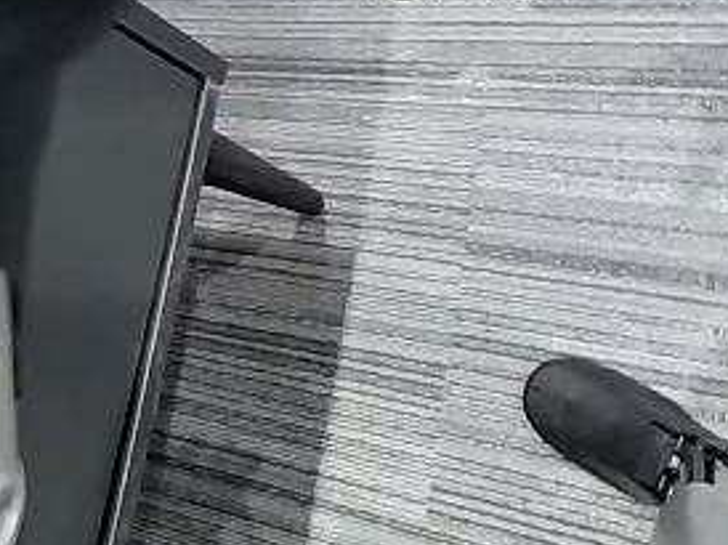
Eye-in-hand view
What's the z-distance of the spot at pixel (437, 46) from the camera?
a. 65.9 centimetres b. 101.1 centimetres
a. 65.9 centimetres
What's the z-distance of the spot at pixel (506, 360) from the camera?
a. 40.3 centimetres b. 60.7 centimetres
b. 60.7 centimetres
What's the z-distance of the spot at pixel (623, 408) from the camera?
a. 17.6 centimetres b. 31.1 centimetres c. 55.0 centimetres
c. 55.0 centimetres
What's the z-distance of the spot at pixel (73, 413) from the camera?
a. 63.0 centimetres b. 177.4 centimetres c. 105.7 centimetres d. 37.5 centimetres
d. 37.5 centimetres
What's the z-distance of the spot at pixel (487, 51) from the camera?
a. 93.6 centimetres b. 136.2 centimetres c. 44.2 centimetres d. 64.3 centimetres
d. 64.3 centimetres
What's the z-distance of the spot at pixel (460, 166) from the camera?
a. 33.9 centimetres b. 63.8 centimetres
b. 63.8 centimetres
